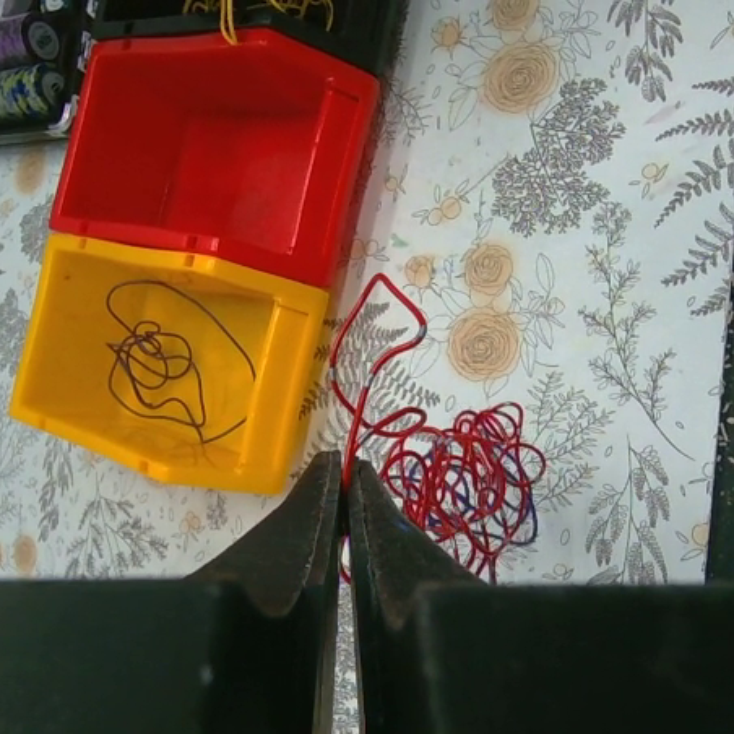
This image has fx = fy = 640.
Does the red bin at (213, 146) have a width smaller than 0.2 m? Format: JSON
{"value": true}
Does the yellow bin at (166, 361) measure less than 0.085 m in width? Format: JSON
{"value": false}
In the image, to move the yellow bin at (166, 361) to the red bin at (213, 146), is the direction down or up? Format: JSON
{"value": "up"}
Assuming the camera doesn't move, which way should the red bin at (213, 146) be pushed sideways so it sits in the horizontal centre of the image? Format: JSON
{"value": "right"}
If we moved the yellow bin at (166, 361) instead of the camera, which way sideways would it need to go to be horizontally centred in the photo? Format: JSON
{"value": "right"}
